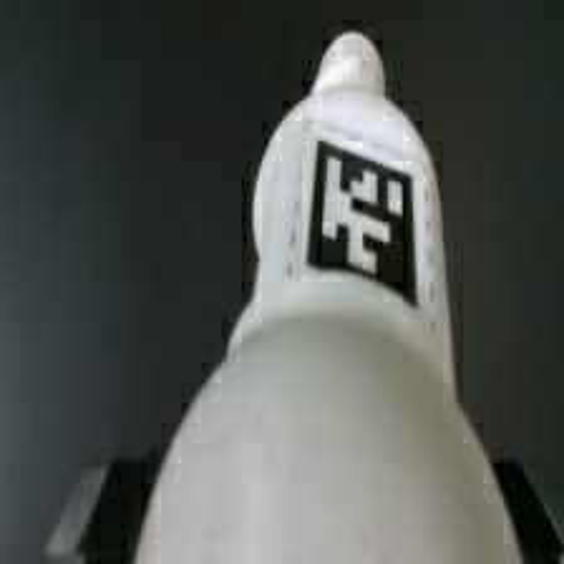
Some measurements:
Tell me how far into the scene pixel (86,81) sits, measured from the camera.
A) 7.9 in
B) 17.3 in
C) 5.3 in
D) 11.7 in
A
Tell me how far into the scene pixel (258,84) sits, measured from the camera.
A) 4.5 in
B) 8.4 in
B
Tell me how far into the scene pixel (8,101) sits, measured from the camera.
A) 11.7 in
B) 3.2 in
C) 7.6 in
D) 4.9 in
C
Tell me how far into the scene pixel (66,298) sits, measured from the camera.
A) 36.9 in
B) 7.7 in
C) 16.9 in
B
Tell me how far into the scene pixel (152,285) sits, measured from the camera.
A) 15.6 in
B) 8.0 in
B
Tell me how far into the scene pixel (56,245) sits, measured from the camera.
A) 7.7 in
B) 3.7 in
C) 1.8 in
A
